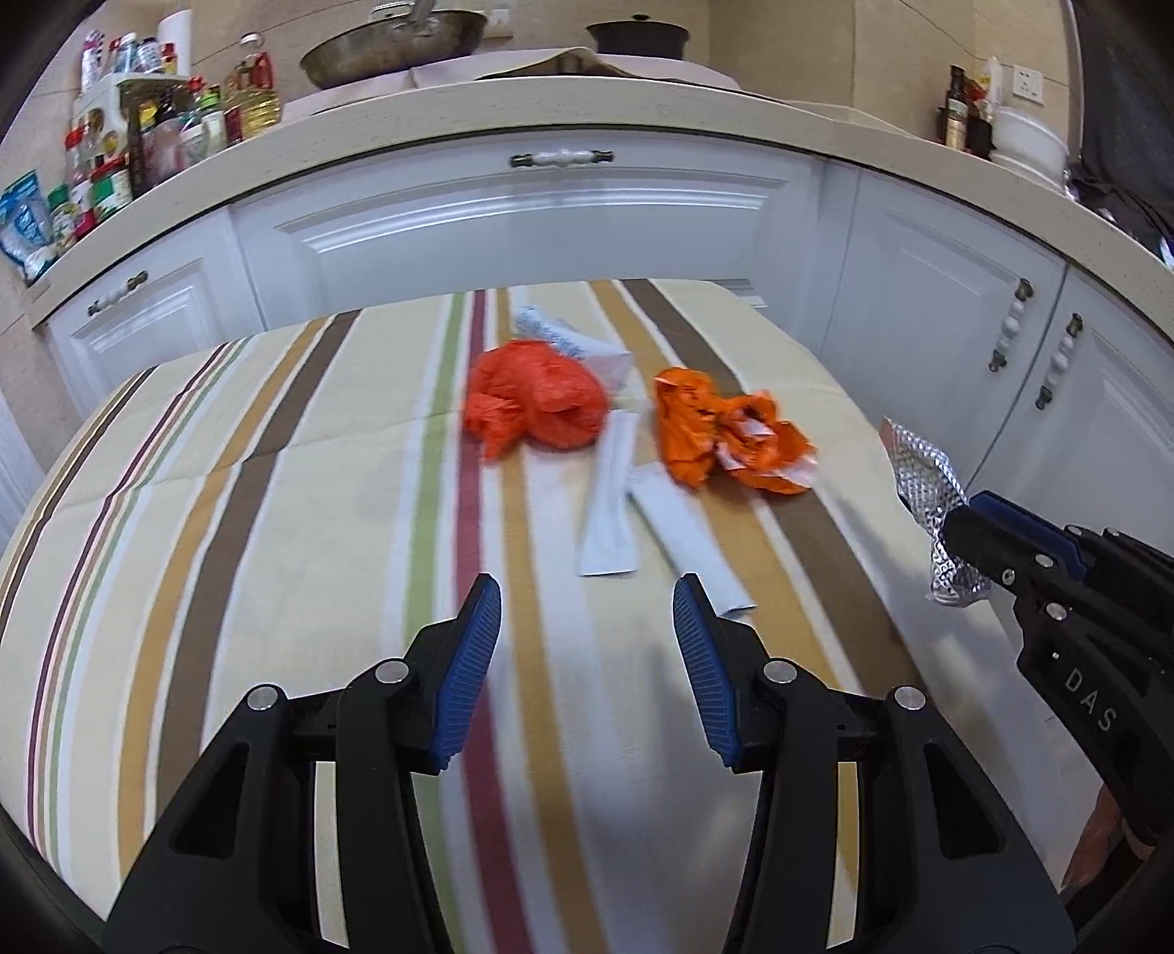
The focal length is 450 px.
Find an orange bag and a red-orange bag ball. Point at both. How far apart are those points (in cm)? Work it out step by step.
Orange bag: at (706, 428), depth: about 19.6 cm
Red-orange bag ball: at (523, 389), depth: about 20.6 cm
Offset across the image: about 8.5 cm
Depth offset = 20.6 - 19.6 = 1.0 cm
Straight-line distance = sqrt(offset across the image^2 + depth offset^2) = sqrt(8.5^2 + 1.0^2) = 8.6 cm
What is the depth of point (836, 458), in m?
0.22
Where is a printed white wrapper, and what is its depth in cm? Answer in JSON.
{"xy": [931, 492], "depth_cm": 13.3}
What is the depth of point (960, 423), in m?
0.43
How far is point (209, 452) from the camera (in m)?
0.23
